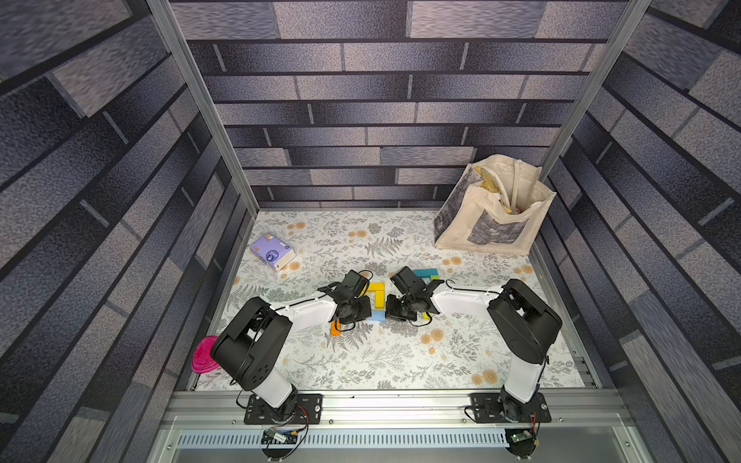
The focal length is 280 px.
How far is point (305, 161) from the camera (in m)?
1.084
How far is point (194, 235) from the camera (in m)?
0.863
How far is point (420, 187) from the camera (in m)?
1.197
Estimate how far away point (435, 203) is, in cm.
125.8
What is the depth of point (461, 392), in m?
0.788
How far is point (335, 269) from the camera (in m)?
1.045
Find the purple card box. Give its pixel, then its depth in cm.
(273, 252), 101.4 cm
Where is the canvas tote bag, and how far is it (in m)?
(498, 203), 0.875 m
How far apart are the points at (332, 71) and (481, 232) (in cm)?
70.7
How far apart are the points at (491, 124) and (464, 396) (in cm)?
87.6
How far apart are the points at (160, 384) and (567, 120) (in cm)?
144.9
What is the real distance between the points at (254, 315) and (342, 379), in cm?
44.2
